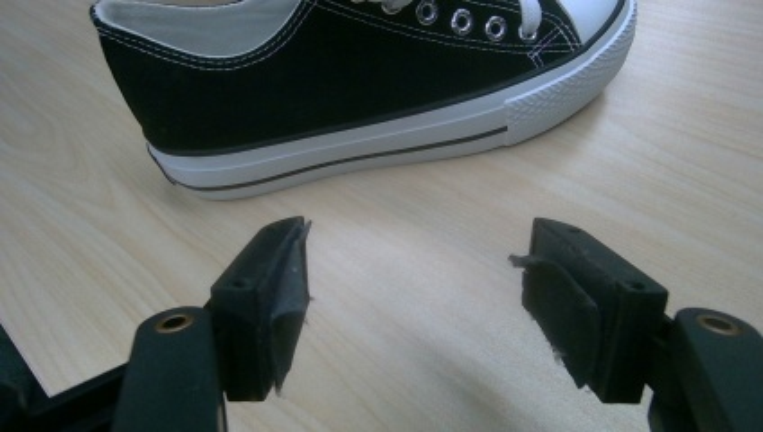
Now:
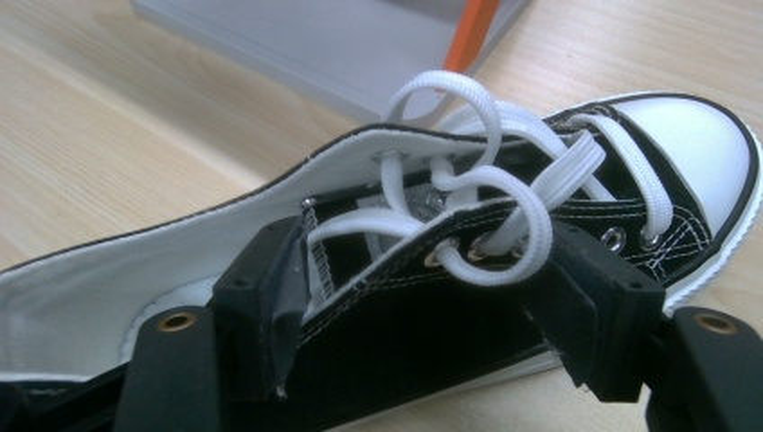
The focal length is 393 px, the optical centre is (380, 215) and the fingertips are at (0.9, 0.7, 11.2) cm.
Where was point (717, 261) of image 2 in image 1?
[586, 60]
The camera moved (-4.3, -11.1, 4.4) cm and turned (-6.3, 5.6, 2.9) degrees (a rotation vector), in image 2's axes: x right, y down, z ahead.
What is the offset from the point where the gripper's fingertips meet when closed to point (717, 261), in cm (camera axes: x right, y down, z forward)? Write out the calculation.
Match in image 1: (586, 60)
Lens distortion: small
With the camera's turn undone = (586, 60) rotated by (6.3, -5.6, -2.9) degrees = (539, 6)
Disparity in y = 6 - 261 = -255 px
Pixels from centre = 6 - 215 = -209 px
Depth = (focal length · move down - pixels from centre · move ahead) / disparity = (393 · (-11.1) - (-209) · 4.4) / (-255) = (-4362.3 - (-919.6)) / (-255) = -3442.7 / (-255) = 13.5 cm
Right of the camera = (x - centre x) · depth / focal length = (717 - 380) · 13.5 / 393 = 11.6 cm
Down from the camera = (y - centre y) · depth / focal length = (261 - 215) · 13.5 / 393 = 1.6 cm
Offset = (right, down, depth) - fingertips = (11.6, 1.6, 13.5) - (0.9, 0.7, 11.2) = (10.7, 0.9, 2.3) cm
Between the fingers? no
